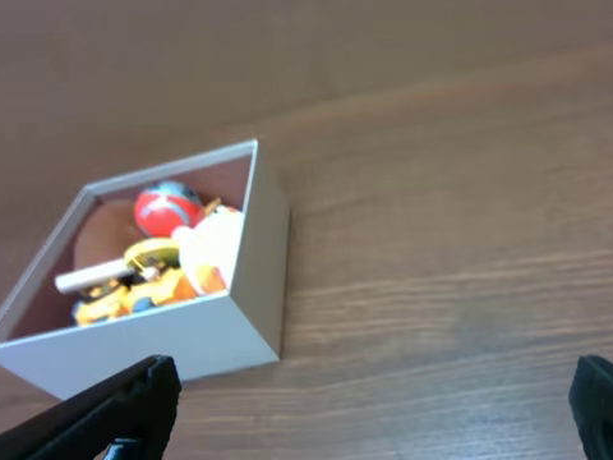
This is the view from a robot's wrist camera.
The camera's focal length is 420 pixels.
Query: gripper to the red ball: go left or go right?
Result: Left
